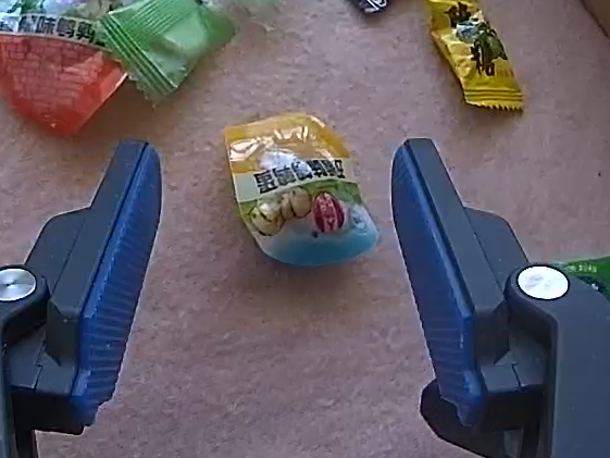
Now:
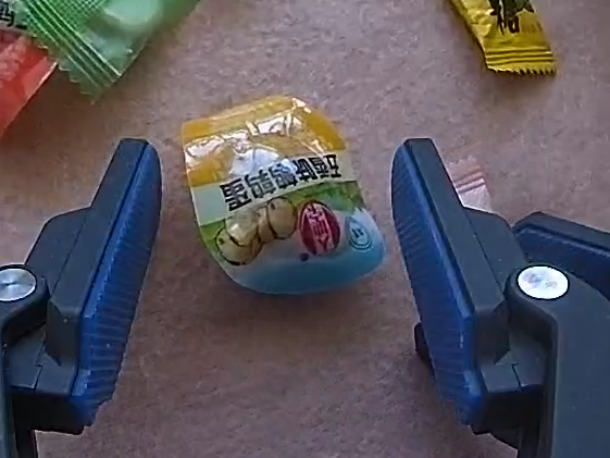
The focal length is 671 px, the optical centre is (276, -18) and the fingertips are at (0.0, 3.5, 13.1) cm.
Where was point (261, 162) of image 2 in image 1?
[284, 160]
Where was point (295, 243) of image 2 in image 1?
[309, 222]
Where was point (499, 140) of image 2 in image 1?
[472, 163]
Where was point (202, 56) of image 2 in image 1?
[237, 78]
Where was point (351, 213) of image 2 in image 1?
[352, 206]
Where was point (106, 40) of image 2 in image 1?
[165, 59]
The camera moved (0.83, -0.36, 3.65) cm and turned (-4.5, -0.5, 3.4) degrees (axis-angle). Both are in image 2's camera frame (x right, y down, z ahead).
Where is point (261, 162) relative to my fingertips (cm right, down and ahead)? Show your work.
In image 1: (284, 160)
Lens distortion: small
With the camera's turn undone = (284, 160) rotated by (4.5, 0.5, -3.4) degrees = (298, 104)
Disparity in y = 104 - 162 = -58 px
Pixels from centre = 104 - (-18) = 122 px
Depth = (focal length * move down - pixels from centre * move ahead) / disparity = (671 * (-0.36) - 122 * 3.65) / (-58) = (-241.56 - 445.3) / (-58) = -686.86 / (-58) = 11.8 cm
Right of the camera = (x - centre x) * depth / focal length = (261 - 276) * 11.8 / 671 = -0.3 cm
Down from the camera = (y - centre y) * depth / focal length = (162 - (-18)) * 11.8 / 671 = 3.2 cm
From the fingertips = (right, down, depth) - fingertips = (-0.3, 3.2, 11.8) - (0.0, 3.5, 13.1) = (-0.3, -0.3, -1.3) cm
Is that point where the fingertips would close? yes
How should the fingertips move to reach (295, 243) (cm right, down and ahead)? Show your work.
In image 1: (309, 222)
Lens distortion: significant, but it mostly cancels in the depth
With the camera's turn undone = (309, 222) rotated by (4.5, 0.5, -3.4) degrees = (326, 162)
Disparity in y = 162 - 243 = -81 px
Pixels from centre = 162 - (-18) = 180 px
Depth = (focal length * move down - pixels from centre * move ahead) / disparity = (671 * (-0.36) - 180 * 3.65) / (-81) = (-241.56 - 657) / (-81) = -898.56 / (-81) = 11.1 cm
Right of the camera: about 0.3 cm
Down from the camera: about 4.6 cm
From the fingertips = (right, down, depth) - fingertips = (0.3, 4.6, 11.1) - (0.0, 3.5, 13.1) = (0.3, 1.1, -2.0) cm
Is that point where the fingertips would close? yes
